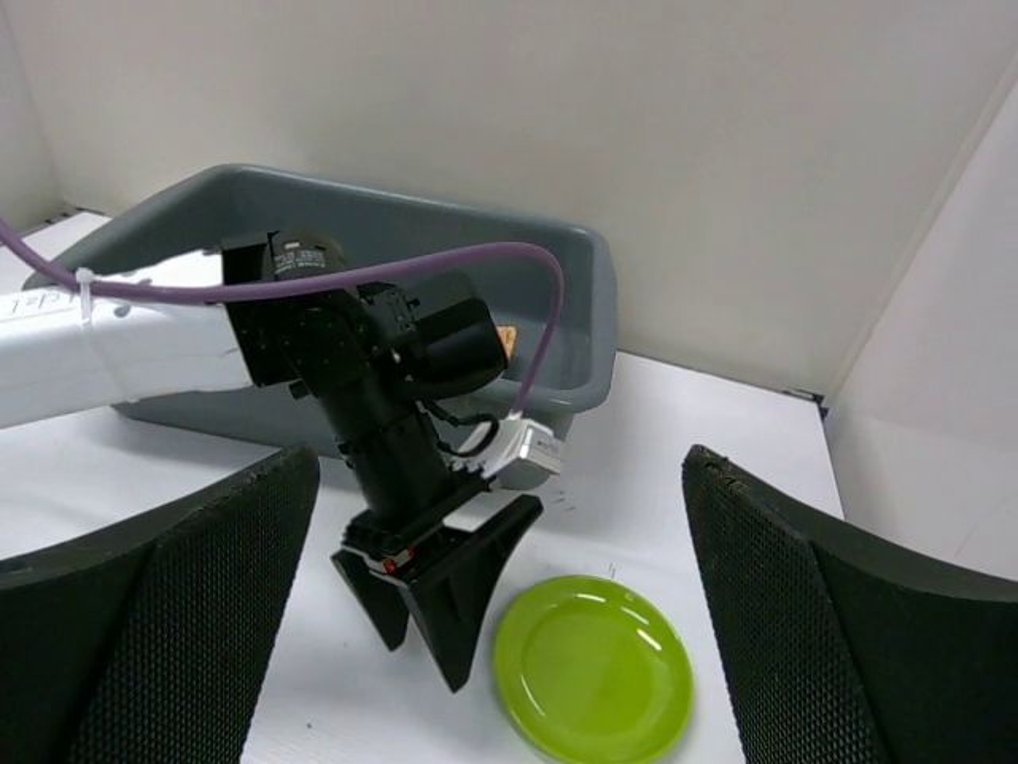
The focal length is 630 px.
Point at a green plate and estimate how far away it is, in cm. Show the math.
Location: (592, 664)
Edge pixels: (495, 670), (689, 670)
Apparent size = 689 - 495 = 194 px
Physical size ≈ 14.9 cm
Depth = focal length * physical size / apparent size = 630 * 14.9 / 194 = 48.4 cm
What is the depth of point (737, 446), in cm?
71.5
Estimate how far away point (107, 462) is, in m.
0.562
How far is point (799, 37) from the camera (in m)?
0.602
